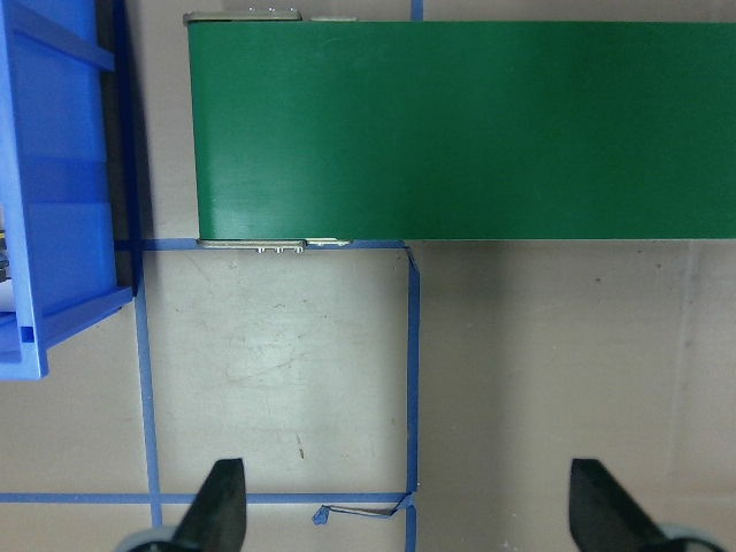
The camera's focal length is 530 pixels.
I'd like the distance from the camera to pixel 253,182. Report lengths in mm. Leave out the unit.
383
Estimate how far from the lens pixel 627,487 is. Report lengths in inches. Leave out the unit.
19.7
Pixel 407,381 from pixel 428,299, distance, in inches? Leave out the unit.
3.0
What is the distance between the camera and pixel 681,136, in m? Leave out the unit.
0.379
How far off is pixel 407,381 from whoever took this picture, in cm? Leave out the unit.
48.2
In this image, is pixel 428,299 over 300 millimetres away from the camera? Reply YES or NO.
YES.
